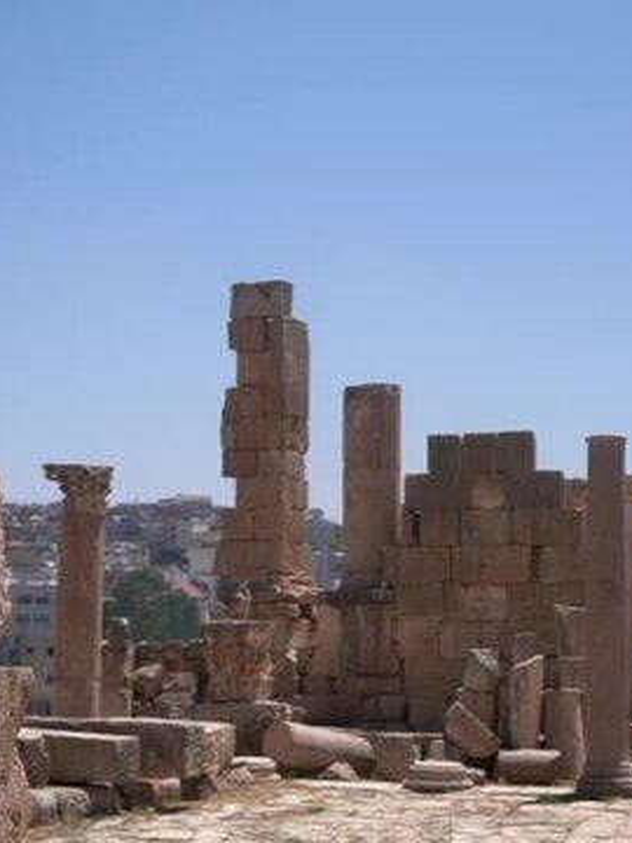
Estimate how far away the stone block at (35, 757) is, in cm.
1030.5
